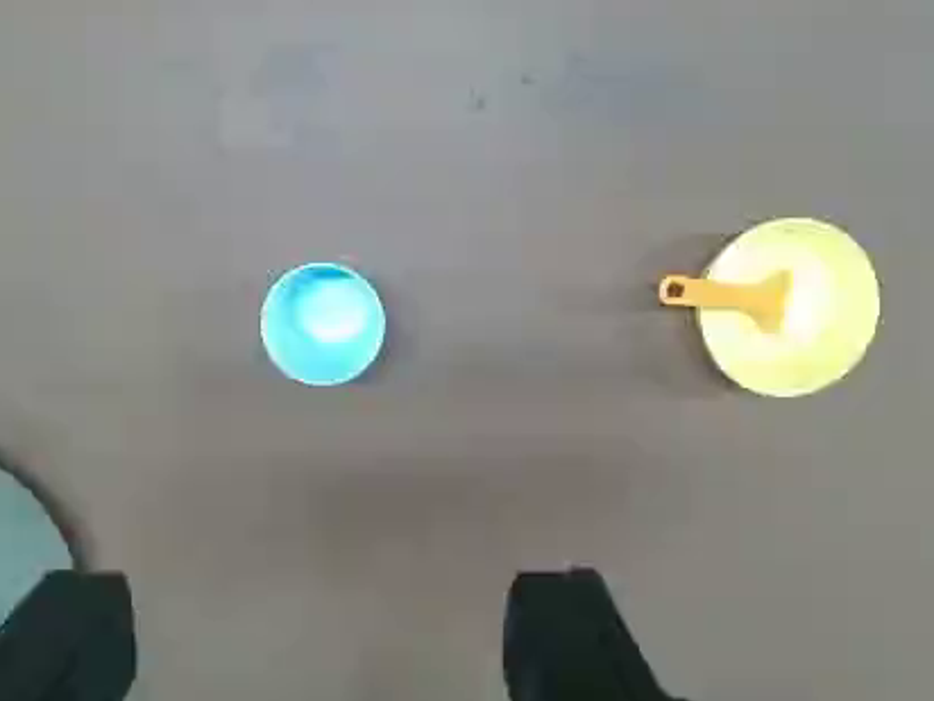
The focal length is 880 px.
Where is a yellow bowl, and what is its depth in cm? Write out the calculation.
Pixel: (833, 311)
Edges: (788, 218), (788, 395)
Apparent span = 395 - 218 = 177 px
Physical span ~ 11.9 cm
Depth = focal length * physical span / apparent span = 880 * 11.9 / 177 = 59.2 cm
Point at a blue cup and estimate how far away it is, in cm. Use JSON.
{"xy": [323, 318], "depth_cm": 61.7}
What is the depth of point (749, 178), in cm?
60.9
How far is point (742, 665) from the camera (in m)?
0.660
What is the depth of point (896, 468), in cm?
63.8
